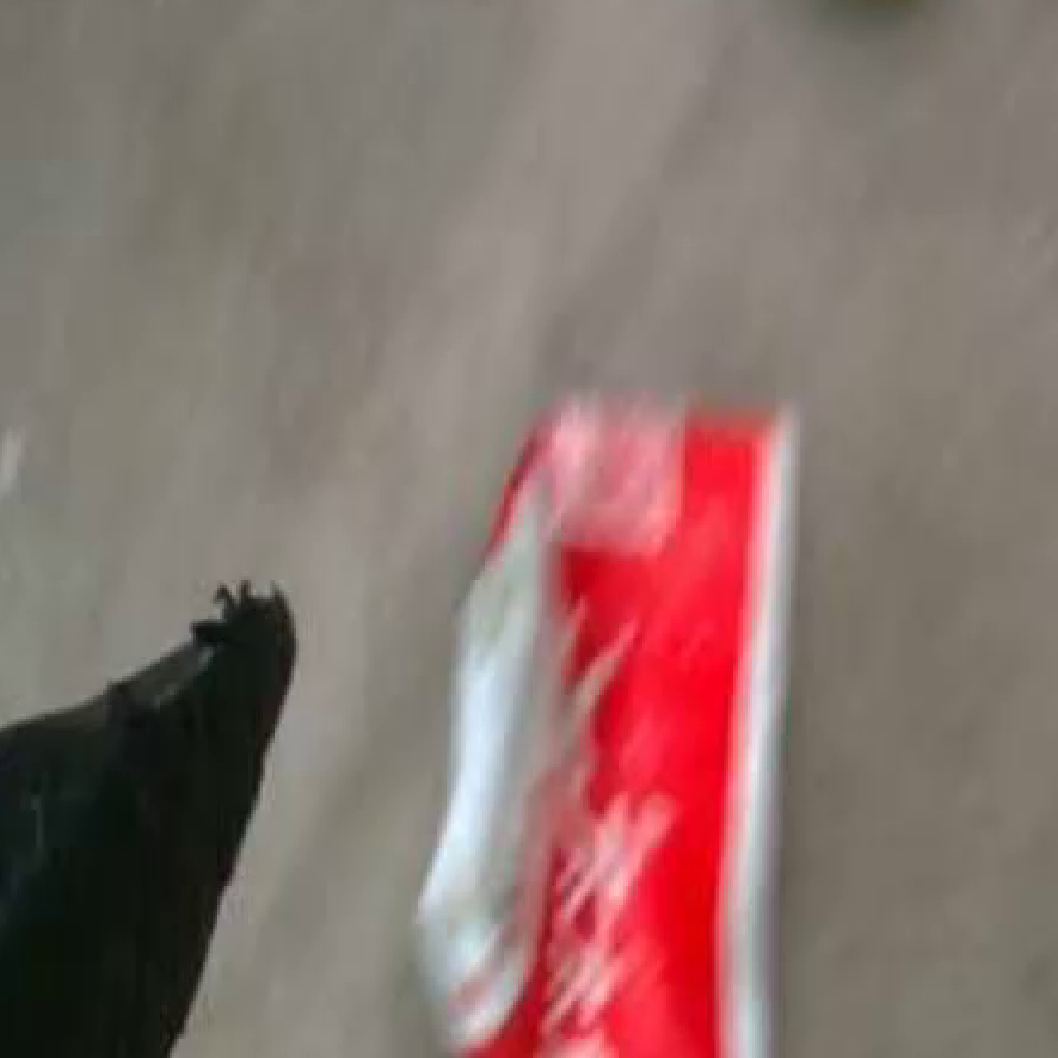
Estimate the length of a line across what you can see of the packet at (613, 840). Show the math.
Physical size ≈ 8.7 cm
Opposite edges: (438, 833), (777, 847)
Size in pixels = √((777 − 438)² + (847 − 833)²) = 339 px
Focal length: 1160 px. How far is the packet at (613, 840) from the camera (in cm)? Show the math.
Distance from the camera = focal length × physical size ÷ size in pixels = 1160 × 8.7 ÷ 339 = 29.8 cm
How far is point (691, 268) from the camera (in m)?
0.358
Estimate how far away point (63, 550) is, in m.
0.372
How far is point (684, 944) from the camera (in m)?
0.289
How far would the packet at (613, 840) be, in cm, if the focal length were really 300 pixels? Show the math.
Distance from the camera = focal length × physical size ÷ size in pixels = 300 × 8.7 ÷ 339 = 7.7 cm
